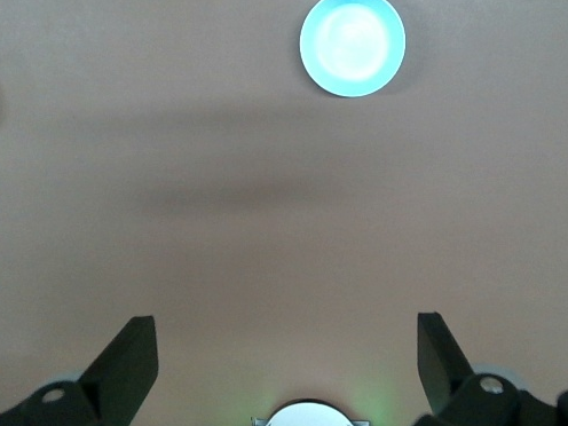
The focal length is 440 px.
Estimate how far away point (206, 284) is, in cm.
64.2
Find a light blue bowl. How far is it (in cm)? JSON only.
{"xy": [353, 32], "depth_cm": 53.4}
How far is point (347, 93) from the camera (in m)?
0.528
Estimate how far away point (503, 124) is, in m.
0.560
